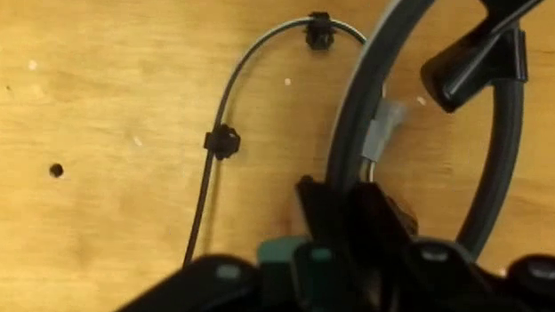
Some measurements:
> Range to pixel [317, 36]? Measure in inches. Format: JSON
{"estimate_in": 16.0}
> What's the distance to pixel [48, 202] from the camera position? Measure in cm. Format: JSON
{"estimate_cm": 41.0}
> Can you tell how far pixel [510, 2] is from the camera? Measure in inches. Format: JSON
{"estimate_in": 6.3}
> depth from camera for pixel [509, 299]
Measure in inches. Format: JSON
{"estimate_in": 4.3}
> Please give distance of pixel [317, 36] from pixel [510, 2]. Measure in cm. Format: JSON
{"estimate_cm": 24.9}
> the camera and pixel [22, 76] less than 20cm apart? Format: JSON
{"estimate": false}
